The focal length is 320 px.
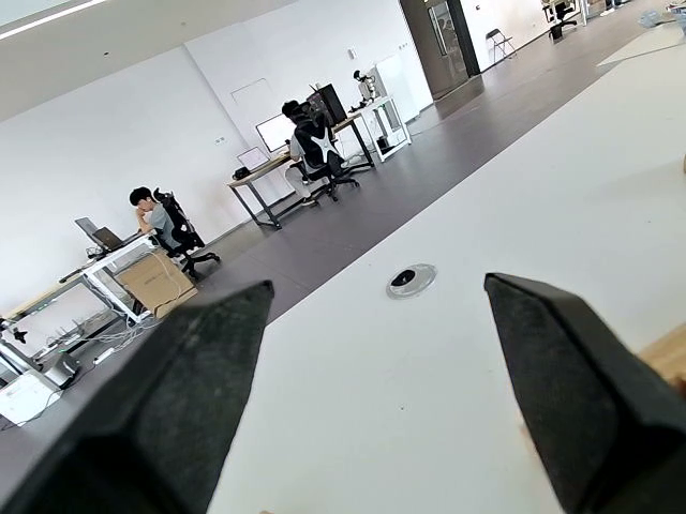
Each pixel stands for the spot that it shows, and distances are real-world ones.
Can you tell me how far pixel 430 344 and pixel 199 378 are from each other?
0.216m

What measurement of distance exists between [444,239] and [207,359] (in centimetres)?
35.1

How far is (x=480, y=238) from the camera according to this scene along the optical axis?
1.144 ft

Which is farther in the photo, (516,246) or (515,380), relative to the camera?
(516,246)

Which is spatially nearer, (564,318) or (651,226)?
(564,318)

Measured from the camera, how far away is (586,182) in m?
0.340

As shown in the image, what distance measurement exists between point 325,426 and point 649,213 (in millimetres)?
307

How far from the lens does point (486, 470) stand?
16.5 cm

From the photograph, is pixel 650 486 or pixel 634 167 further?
pixel 634 167

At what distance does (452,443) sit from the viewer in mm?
185

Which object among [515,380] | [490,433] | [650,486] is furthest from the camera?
[490,433]

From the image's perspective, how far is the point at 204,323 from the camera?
0.209 ft

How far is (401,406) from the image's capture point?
0.222 m

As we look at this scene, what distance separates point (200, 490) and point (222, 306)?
3.6 centimetres

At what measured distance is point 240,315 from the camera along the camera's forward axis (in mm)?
80

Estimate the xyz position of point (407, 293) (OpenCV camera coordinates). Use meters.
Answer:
(0.048, 0.021, 0.326)

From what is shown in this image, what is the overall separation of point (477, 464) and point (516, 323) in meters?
0.127

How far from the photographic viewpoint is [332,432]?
22.9 cm

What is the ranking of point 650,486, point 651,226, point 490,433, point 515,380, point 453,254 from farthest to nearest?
point 453,254
point 651,226
point 490,433
point 515,380
point 650,486

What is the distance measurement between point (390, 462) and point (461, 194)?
0.376m

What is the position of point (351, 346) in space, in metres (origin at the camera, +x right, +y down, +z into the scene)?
(-0.008, 0.068, 0.300)

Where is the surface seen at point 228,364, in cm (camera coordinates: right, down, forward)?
(-3.0, 2.1, 7.3)

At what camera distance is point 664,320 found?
18.3cm
